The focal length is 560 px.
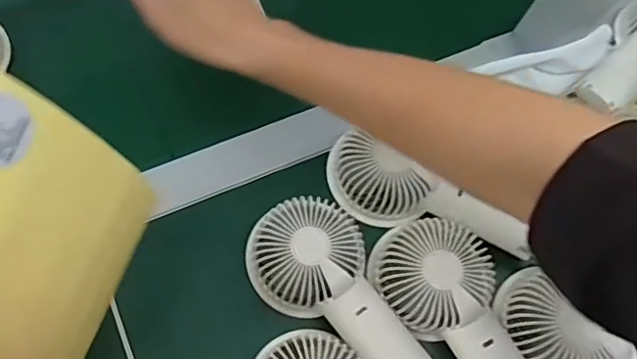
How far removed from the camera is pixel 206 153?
470 mm

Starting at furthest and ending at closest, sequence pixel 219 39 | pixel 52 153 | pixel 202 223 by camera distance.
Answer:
pixel 202 223
pixel 219 39
pixel 52 153

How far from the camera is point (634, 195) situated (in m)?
0.273

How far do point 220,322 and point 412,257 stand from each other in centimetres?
15.5

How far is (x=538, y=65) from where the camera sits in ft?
1.663

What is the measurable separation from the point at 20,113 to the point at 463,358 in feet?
1.107

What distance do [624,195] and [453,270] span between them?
0.491 feet

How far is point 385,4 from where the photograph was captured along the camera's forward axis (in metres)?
0.883

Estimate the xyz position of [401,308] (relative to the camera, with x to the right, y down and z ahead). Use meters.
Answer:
(0.060, 0.095, 0.417)

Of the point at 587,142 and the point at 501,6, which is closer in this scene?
the point at 587,142

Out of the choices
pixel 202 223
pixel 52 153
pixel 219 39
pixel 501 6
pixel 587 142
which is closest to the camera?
pixel 52 153

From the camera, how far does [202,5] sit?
391 millimetres

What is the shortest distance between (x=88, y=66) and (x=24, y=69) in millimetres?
54

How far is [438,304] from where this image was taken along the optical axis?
40.2cm

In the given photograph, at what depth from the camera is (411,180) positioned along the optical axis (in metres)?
0.435

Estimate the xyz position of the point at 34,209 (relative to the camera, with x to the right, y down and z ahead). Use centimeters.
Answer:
(-9.6, 1.0, 17.8)

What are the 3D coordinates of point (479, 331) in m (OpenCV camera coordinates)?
(0.111, 0.106, 0.399)

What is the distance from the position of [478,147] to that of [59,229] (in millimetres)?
229

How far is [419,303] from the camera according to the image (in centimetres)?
40.8

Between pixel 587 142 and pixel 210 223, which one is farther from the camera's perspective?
pixel 210 223

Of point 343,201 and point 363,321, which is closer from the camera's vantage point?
point 363,321

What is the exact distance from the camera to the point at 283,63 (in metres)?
0.375

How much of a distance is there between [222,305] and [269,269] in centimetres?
5.6
